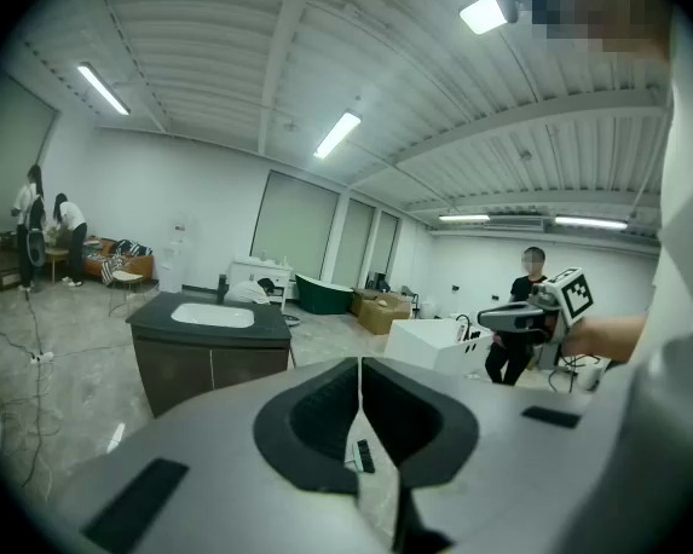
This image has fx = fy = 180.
what is distance of pixel (375, 276) to the camera
(in metres) Reply in plain English.
Answer: In camera coordinates, pixel (375, 276) has a depth of 4.79 m.
what is distance of pixel (335, 243) to the camera
(in metres) Reply in plain English.
Answer: In camera coordinates, pixel (335, 243) has a depth of 4.02 m.
what is distance of pixel (351, 305) to the camera
(in metres) Reply in plain English.
Answer: In camera coordinates, pixel (351, 305) has a depth of 4.01 m.
